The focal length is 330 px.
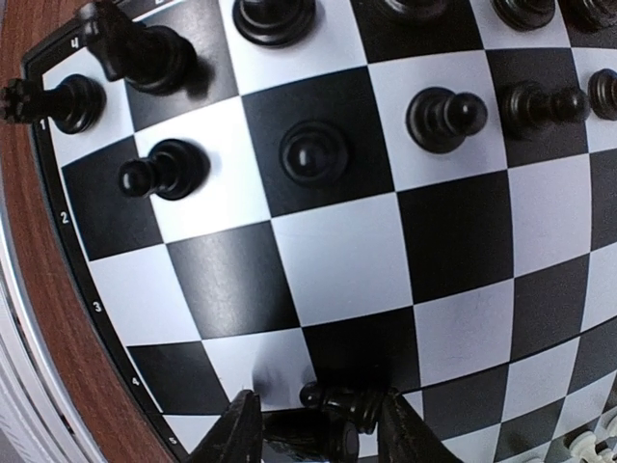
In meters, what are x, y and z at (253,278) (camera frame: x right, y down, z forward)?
(-0.016, 0.013, 0.085)

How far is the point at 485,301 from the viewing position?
0.08 meters

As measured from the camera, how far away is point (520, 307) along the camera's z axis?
0.08 m

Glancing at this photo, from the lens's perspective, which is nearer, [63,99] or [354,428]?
[63,99]

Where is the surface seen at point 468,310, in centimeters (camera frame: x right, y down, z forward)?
(4.4, 2.3, 8.5)

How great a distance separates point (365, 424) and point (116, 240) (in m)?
0.09

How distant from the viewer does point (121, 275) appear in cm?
8.8

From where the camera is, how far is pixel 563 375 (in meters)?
0.09

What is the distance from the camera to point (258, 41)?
6.6 cm

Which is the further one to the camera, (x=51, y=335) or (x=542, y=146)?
(x=51, y=335)

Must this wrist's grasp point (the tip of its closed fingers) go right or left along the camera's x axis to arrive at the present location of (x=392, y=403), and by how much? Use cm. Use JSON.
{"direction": "right", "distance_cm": 2.0}

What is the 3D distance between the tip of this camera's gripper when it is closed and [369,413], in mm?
17

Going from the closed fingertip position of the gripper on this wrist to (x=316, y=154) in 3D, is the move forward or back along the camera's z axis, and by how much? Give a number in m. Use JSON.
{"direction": "back", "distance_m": 0.025}

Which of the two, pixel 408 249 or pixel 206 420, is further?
pixel 206 420

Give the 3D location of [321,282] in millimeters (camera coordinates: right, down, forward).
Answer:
(2, 14, 85)

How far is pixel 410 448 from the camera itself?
0.06m

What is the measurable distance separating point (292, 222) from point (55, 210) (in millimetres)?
79

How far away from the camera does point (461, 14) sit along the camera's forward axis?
0.07 m

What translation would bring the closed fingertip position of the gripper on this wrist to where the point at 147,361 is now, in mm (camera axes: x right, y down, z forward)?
(-58, -9, 4)

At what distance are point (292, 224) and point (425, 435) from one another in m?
0.06

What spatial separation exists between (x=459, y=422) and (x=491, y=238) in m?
0.07

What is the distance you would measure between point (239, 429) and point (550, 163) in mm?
108

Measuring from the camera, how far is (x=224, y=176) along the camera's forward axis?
0.258ft

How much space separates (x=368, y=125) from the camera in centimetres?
7.4

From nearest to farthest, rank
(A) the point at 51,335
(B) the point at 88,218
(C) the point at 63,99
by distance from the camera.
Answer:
(C) the point at 63,99 → (B) the point at 88,218 → (A) the point at 51,335

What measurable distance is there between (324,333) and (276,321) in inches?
0.54

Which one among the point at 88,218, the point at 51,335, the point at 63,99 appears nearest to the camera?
the point at 63,99
